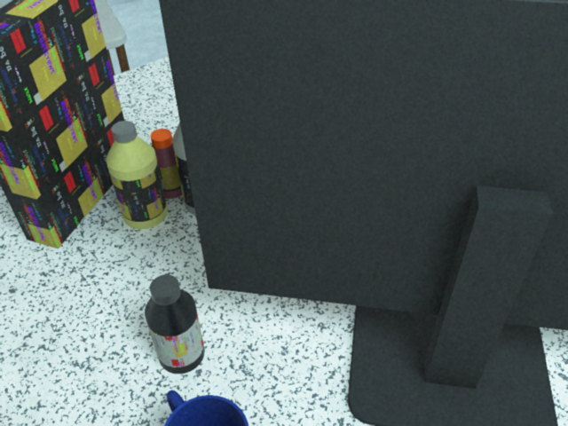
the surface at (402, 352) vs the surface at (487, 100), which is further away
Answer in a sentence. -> It's the surface at (402, 352).
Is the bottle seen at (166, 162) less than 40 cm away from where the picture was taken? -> No.
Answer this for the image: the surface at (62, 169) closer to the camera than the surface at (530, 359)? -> No.
